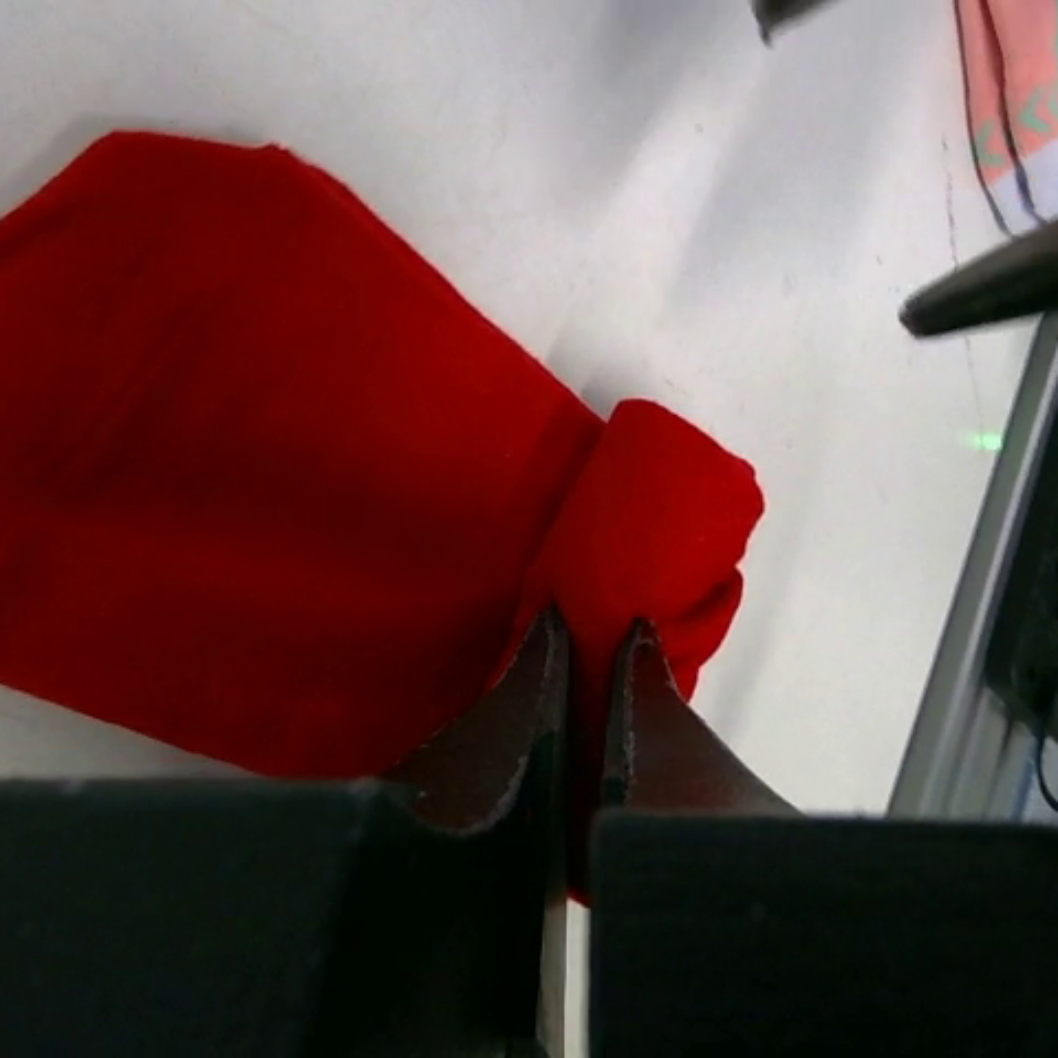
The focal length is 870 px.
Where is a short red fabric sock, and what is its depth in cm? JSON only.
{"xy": [261, 494], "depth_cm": 12.2}
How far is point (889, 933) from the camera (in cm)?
3.1
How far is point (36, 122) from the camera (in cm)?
10.9
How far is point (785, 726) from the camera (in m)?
0.219
